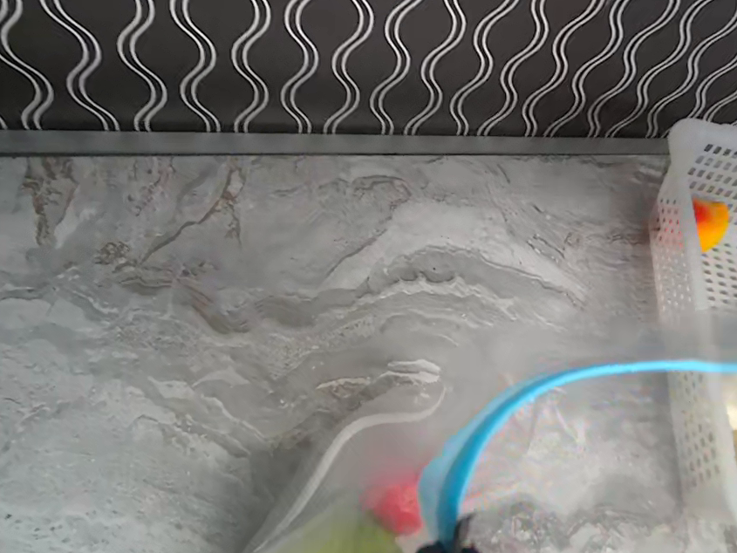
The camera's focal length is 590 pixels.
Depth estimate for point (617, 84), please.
58.3 cm.
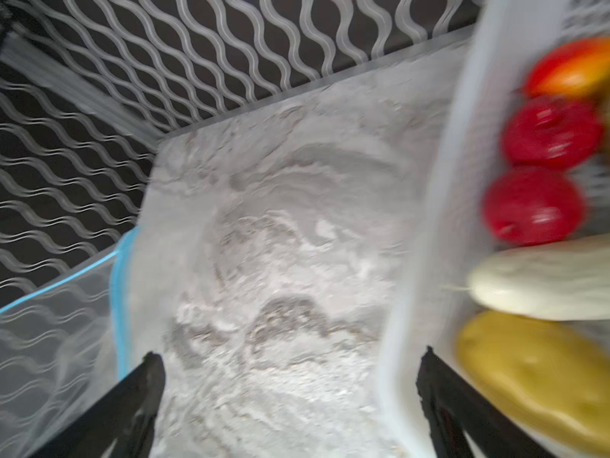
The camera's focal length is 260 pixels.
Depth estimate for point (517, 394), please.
17.3 cm.
